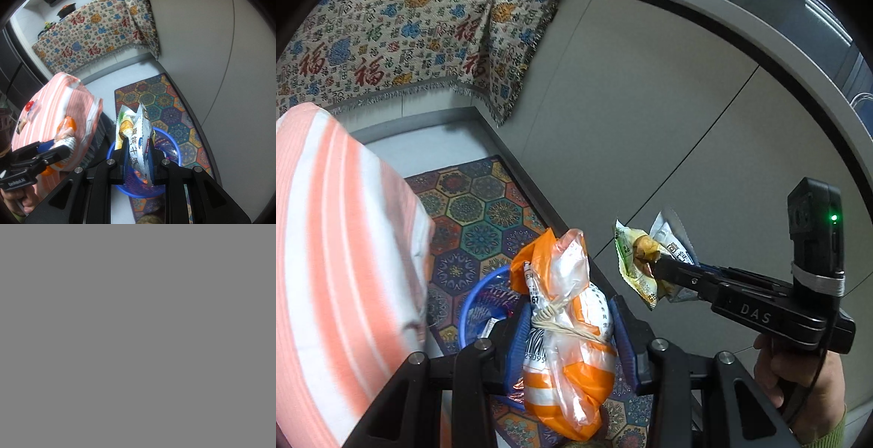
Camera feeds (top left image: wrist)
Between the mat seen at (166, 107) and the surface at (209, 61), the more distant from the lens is the mat seen at (166, 107).
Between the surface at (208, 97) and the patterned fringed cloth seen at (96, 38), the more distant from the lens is the patterned fringed cloth seen at (96, 38).
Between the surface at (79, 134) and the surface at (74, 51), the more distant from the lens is the surface at (74, 51).
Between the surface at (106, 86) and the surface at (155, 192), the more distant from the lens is the surface at (106, 86).
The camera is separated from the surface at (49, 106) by 25.4 centimeters.
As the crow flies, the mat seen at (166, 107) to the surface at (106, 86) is 62.5 centimeters.
